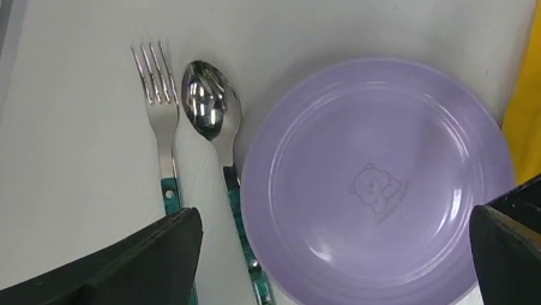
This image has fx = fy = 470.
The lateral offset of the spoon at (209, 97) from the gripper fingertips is 90 millimeters left.
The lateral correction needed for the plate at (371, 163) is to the right.
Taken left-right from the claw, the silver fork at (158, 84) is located 133 millimeters left.
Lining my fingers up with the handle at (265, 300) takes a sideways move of 53 millimeters left.
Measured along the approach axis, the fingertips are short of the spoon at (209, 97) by 168 millimeters.
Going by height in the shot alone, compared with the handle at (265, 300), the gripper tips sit higher.
